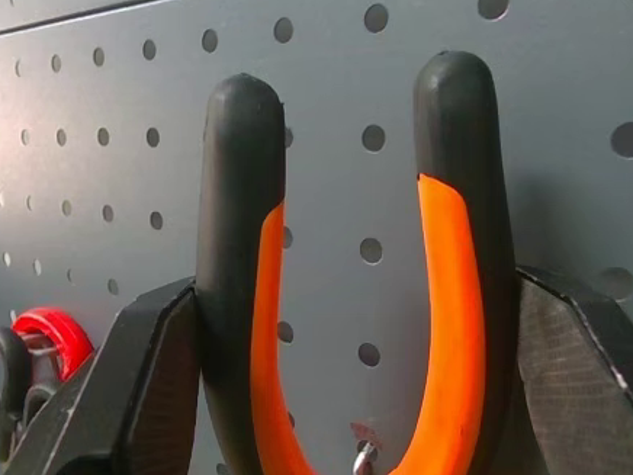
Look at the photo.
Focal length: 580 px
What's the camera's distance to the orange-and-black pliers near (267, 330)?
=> 0.088 m
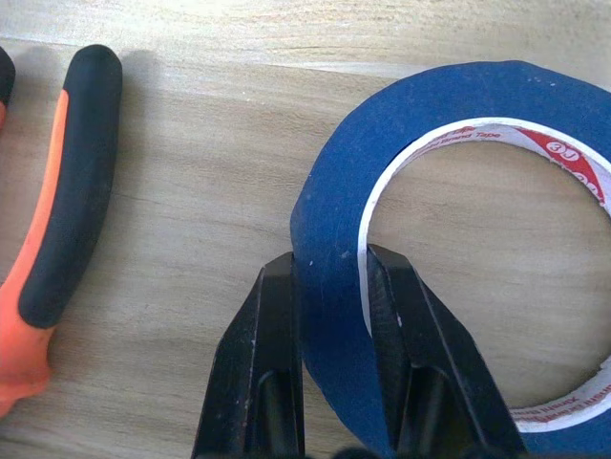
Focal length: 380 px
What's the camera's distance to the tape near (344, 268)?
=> 0.096 m
